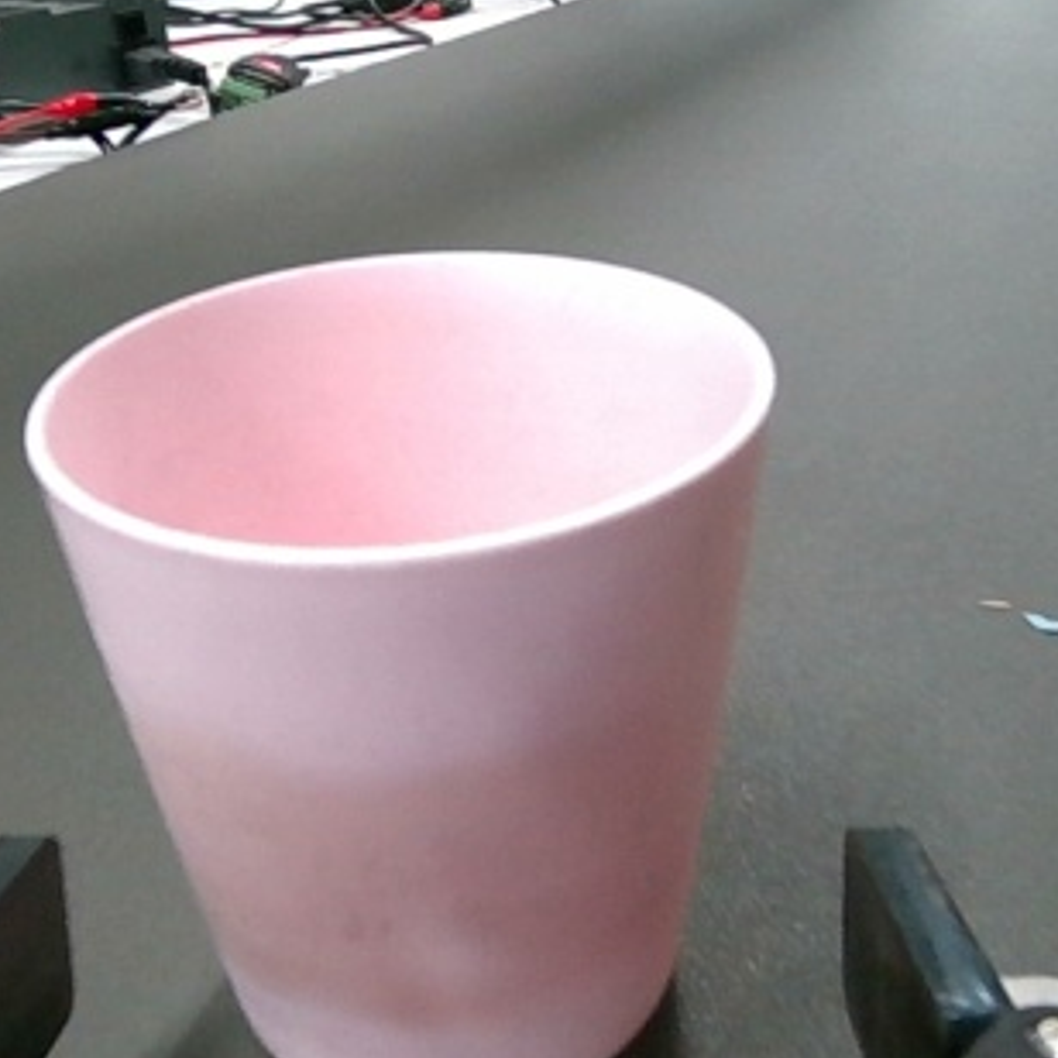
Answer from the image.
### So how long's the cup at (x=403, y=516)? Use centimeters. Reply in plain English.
Tip to tip, the cup at (x=403, y=516) measures about 10.0 cm.

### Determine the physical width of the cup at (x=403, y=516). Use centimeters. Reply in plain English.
The real-world width of the cup at (x=403, y=516) is close to 6.4 cm.

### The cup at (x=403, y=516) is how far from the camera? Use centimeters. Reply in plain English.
In camera coordinates, the cup at (x=403, y=516) has a depth of 18.0 cm.

